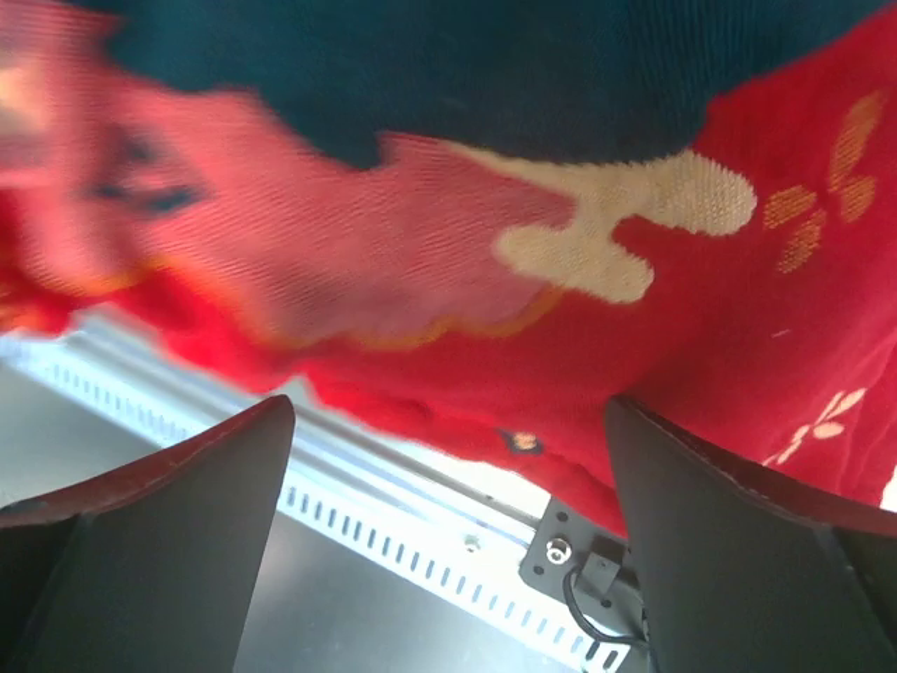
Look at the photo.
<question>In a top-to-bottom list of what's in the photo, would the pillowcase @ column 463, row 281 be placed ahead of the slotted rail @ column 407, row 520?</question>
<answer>Yes.</answer>
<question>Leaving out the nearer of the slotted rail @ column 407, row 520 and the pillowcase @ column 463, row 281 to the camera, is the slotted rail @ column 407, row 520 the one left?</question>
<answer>Yes.</answer>
